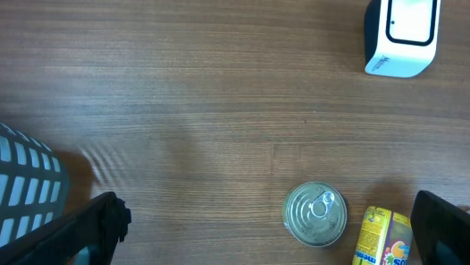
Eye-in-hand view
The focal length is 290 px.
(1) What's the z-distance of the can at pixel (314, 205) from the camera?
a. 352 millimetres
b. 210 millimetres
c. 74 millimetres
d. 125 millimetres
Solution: a.
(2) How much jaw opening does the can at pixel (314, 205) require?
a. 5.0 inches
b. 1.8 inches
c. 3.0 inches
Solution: c.
